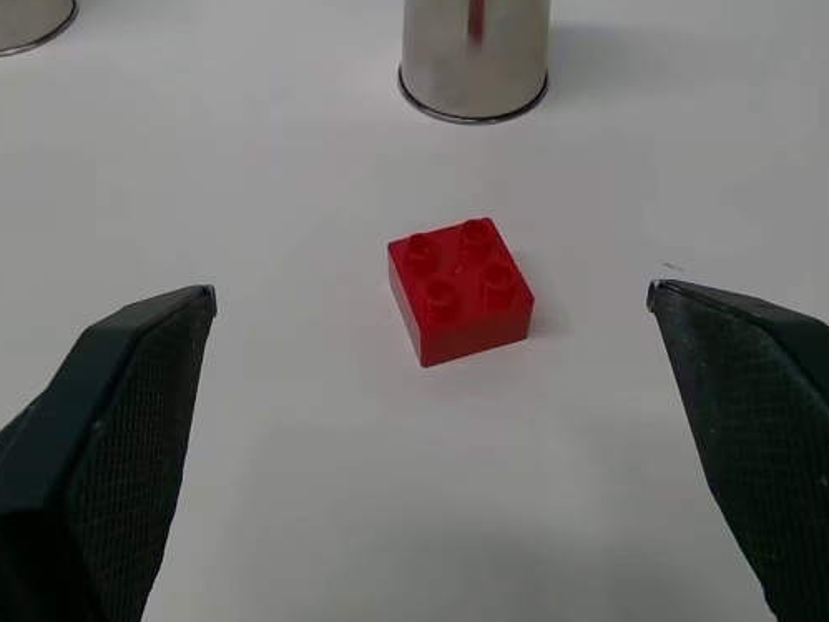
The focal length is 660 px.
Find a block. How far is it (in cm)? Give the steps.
Location: (462, 288)
Endpoints: (444, 228), (480, 351)
Apparent span = √((480 − 444)² + (351 − 228)²) = 128 px
Actual span ≈ 3.6 cm
Depth = focal length × actual span / apparent span = 660 × 3.6 / 128 = 18.6 cm
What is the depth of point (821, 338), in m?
0.073
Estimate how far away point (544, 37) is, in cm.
24.9
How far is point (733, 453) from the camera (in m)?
0.080
